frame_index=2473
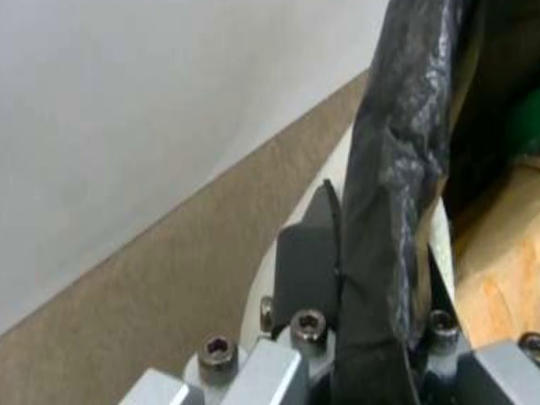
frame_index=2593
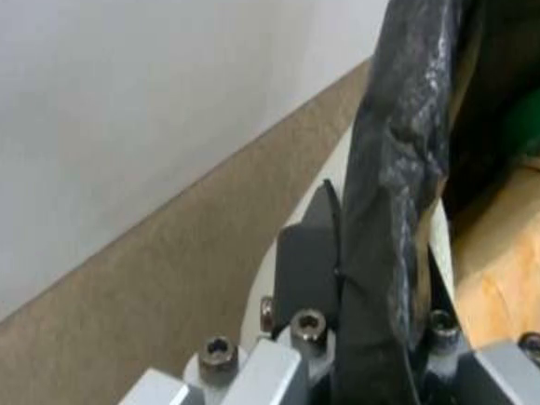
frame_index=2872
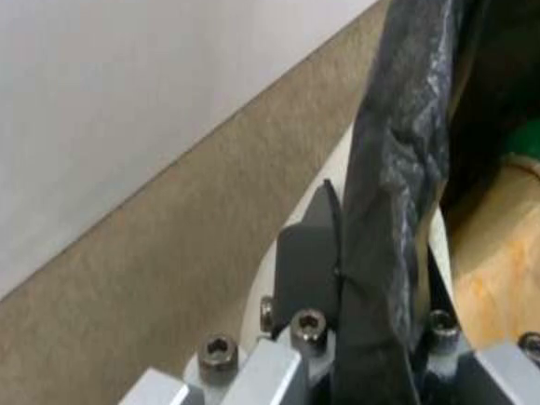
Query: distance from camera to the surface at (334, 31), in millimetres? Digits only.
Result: 587
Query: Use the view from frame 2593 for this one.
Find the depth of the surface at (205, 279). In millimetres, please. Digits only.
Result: 479
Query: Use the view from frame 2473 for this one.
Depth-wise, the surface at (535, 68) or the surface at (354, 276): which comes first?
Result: surface at (354, 276)
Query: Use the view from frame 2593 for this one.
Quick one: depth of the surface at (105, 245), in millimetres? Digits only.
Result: 476
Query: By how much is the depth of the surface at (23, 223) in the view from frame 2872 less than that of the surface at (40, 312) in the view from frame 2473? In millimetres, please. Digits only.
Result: 64
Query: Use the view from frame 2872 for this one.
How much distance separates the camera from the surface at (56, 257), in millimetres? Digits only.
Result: 476
